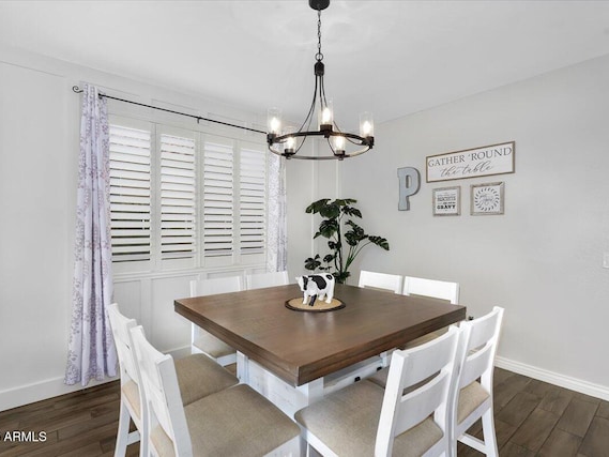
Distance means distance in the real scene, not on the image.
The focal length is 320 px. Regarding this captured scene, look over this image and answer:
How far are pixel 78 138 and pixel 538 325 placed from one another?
4345 mm

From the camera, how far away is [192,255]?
3382 millimetres

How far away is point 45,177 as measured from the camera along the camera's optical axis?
2.58m

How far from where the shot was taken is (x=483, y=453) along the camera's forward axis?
1843mm

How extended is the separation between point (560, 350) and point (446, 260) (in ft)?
4.00

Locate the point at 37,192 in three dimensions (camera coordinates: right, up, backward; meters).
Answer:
(-2.11, 0.29, -2.56)

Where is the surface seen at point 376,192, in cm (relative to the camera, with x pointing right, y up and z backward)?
(96, 48, -418)

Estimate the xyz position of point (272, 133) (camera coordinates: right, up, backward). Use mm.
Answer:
(-196, 587, -1952)

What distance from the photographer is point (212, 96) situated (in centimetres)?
337

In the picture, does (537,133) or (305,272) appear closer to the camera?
(537,133)

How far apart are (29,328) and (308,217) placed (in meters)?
3.09

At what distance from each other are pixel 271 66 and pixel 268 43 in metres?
0.35

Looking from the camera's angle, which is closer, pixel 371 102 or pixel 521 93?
pixel 521 93

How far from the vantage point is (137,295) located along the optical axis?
3.04 meters

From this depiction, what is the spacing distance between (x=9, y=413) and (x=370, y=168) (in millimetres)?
4196

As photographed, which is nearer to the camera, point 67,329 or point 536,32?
point 536,32

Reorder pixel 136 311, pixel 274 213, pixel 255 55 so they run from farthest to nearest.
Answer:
pixel 274 213 > pixel 136 311 > pixel 255 55

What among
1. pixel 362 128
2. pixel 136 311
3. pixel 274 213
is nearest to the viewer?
pixel 362 128

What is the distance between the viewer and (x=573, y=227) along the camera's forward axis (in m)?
2.61

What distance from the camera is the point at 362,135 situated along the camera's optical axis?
1.95 metres

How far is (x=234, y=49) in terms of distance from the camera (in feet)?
8.16

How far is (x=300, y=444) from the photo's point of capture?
130 centimetres

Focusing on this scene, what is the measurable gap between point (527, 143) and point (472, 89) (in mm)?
756
